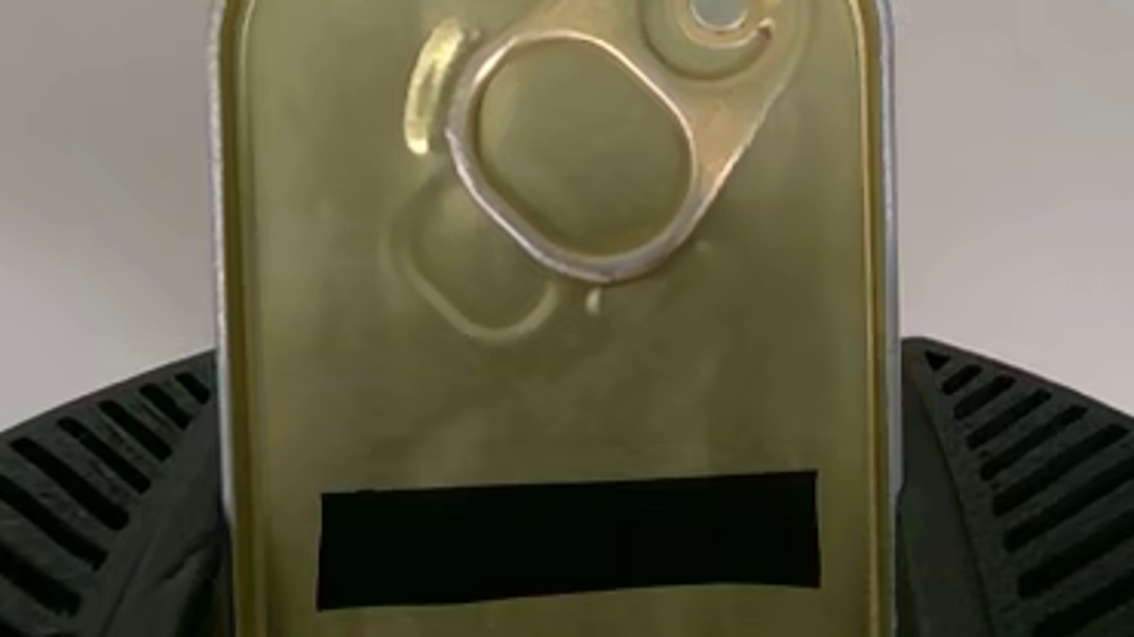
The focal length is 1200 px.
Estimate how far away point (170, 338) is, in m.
0.204
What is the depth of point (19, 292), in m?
0.201
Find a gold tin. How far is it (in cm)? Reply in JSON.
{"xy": [553, 87], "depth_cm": 10.1}
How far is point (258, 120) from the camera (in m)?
0.099
